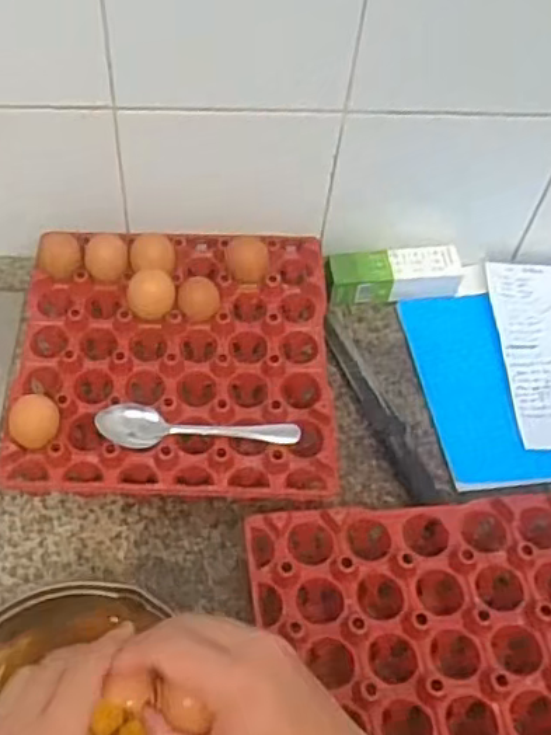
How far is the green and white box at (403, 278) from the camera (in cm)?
80.2
